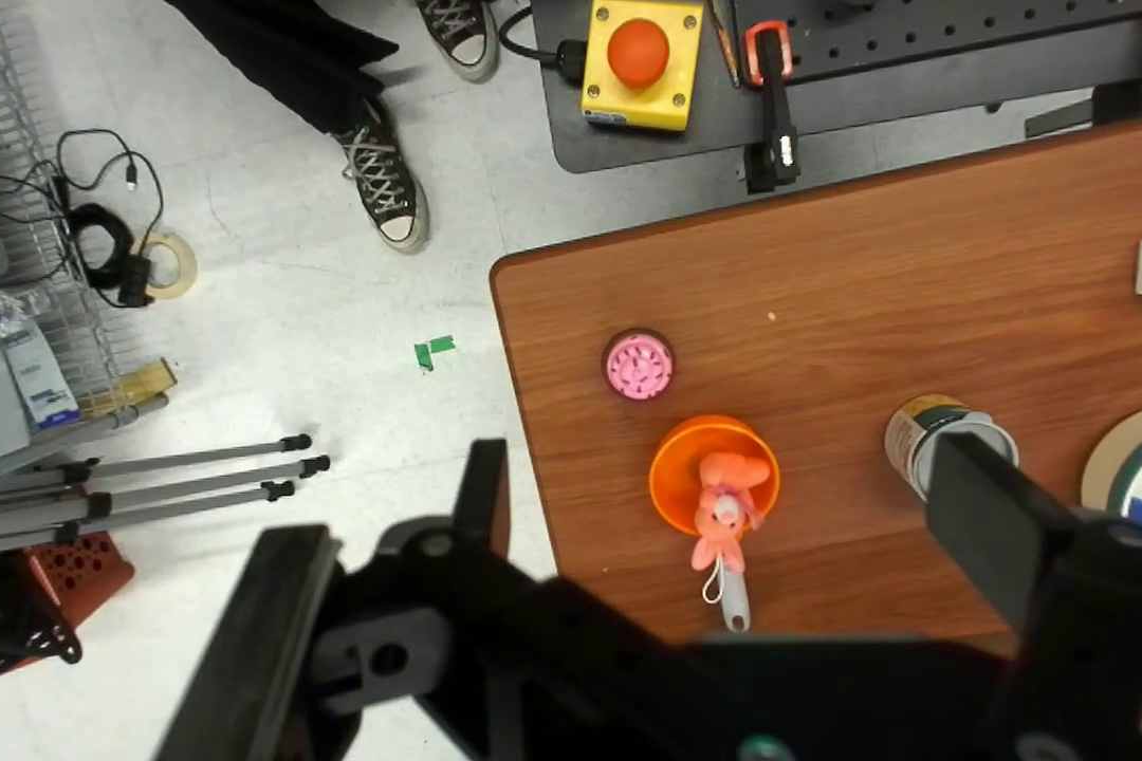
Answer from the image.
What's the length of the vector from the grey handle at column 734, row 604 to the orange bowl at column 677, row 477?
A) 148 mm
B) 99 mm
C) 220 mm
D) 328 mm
B
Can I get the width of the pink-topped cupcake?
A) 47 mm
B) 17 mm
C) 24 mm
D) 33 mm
A
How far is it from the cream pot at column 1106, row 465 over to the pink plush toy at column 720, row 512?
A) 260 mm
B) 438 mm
A
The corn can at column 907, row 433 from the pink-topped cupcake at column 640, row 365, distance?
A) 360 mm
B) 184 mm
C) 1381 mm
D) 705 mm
B
